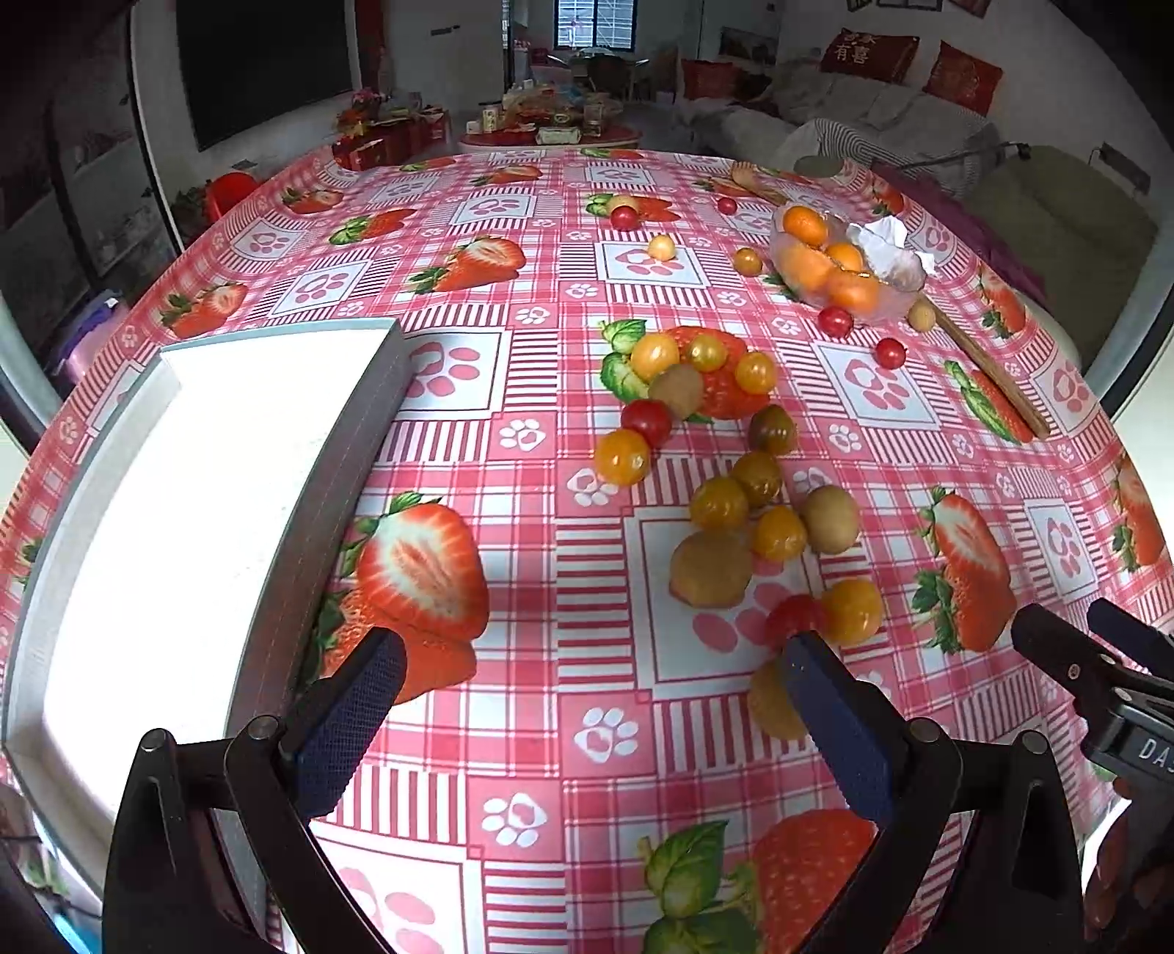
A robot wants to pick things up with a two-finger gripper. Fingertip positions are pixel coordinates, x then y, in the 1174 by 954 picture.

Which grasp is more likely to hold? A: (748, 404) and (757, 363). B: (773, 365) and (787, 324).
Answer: A

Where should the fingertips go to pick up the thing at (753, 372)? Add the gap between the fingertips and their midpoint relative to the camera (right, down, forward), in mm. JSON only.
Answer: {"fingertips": [[706, 397], [791, 366]], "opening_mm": 62, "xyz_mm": [81, -61, 211]}

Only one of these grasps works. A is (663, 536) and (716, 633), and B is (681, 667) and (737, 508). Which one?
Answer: A

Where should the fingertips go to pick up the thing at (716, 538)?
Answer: [[670, 530], [736, 630]]

